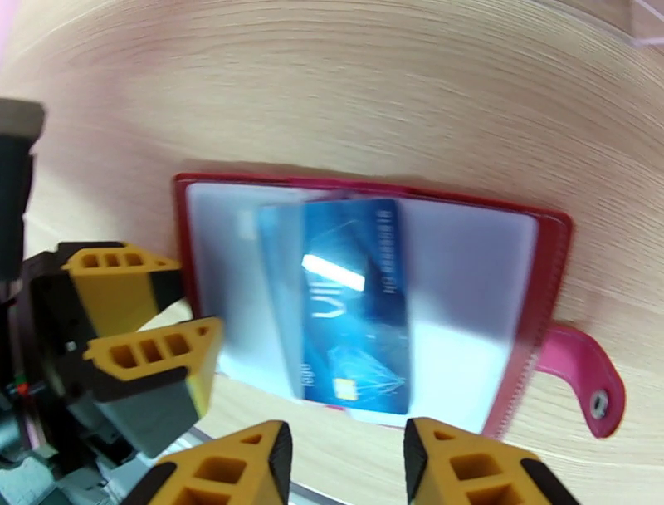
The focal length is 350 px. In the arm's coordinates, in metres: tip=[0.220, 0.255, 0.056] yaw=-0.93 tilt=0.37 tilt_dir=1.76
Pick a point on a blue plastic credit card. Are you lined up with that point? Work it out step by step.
Blue plastic credit card: at (356, 364)
Where the gripper would land: (386, 358)
Gap right in the image ≈ -0.011 m
Gap up in the image ≈ -0.005 m
Image right, in the arm's axes = (cos(yaw), sin(yaw)) = (cos(-0.93), sin(-0.93)) = (0.598, -0.802)
Image up, in the arm's axes = (-sin(yaw), cos(yaw)) = (0.802, 0.598)
Move = gap right × image right + gap up × image up = -0.011 × (0.598, -0.802) + (-0.005) × (0.802, 0.598) = (-0.011, 0.006) m
New position = tip + move = (0.220, 0.255) + (-0.011, 0.006) = (0.209, 0.261) m
Distance to move = √((-0.011)² + 0.006²) = 0.013 m
Lined up (within 0.02 m)? 0.013 < 0.02, so yes
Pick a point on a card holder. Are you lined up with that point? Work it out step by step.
Card holder: at (485, 260)
Where the gripper would land: (386, 358)
Gap right in the image ≈ 0.031 m
Gap up in the image ≈ 0.040 m
Image right, in the arm's axes = (cos(yaw), sin(yaw)) = (cos(-0.93), sin(-0.93)) = (0.598, -0.802)
Image up, in the arm's axes = (-sin(yaw), cos(yaw)) = (0.802, 0.598)
Move = gap right × image right + gap up × image up = 0.031 × (0.598, -0.802) + 0.040 × (0.802, 0.598) = (0.051, -0.001) m
New position = tip + move = (0.220, 0.255) + (0.051, -0.001) = (0.271, 0.254) m
Distance to move = √(0.051² + (-0.001)²) = 0.051 m
Lined up (within 0.02 m)? 0.051 ≥ 0.02, so no
